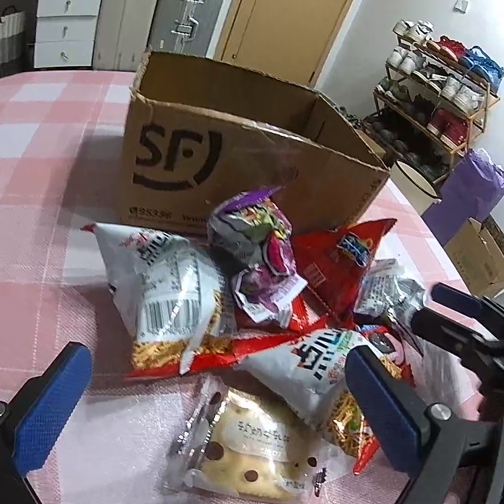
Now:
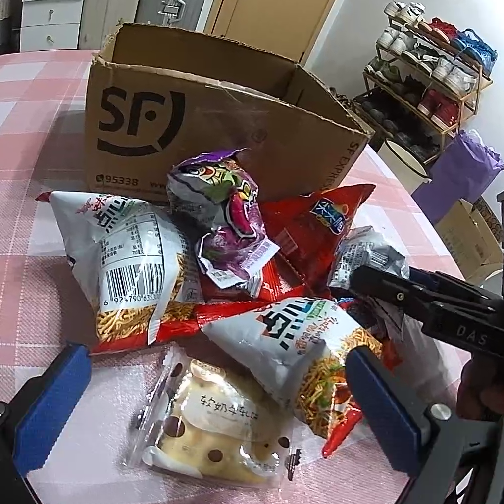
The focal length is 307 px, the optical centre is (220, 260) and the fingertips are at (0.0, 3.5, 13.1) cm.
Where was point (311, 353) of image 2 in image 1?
[342, 382]
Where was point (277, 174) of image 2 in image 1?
[305, 208]
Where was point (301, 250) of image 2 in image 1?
[328, 282]
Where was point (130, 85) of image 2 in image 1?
[169, 123]
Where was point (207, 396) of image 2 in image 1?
[244, 421]
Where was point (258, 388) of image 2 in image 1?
[290, 414]
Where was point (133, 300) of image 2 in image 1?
[169, 333]
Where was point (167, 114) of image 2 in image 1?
[204, 152]
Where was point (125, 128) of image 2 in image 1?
[162, 164]
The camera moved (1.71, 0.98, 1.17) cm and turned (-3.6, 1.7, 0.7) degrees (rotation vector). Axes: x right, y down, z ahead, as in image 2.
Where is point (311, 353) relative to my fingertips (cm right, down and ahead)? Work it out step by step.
In image 1: (342, 382)
Lens distortion: too large to triangulate
Depth by eye ≈ 14.0 cm
Right of the camera ≈ 4.4 cm
Down from the camera ≈ 4.5 cm
From the fingertips = (right, down, depth) − fingertips = (4.4, 4.5, 14.0) − (0.0, 3.5, 13.1) = (4.4, 1.0, 0.9) cm
Would the fingertips close on that exact spot? maybe
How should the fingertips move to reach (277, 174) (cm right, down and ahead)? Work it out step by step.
In image 1: (305, 208)
Lens distortion: small
Without the rotation = (305, 208) rotated by (3.6, -1.7, -0.7) degrees = (296, 187)
Shift in x = 296 − 277 = 19 px
Pixels from centre = 296 − 220 = 76 px
Depth = (focal length × move right − pixels from centre × move ahead) ÷ shift = (307 × 1.71 − 76 × 1.17) ÷ 19 = (524.97 − 88.92) ÷ 19 = 436.05 ÷ 19 = 22.9 cm
Right of the camera ≈ 4.4 cm
Down from the camera ≈ -6.7 cm
From the fingertips = (right, down, depth) − fingertips = (4.4, -6.7, 22.9) − (0.0, 3.5, 13.1) = (4.4, -10.2, 9.8) cm
Would the fingertips close on that exact spot? no
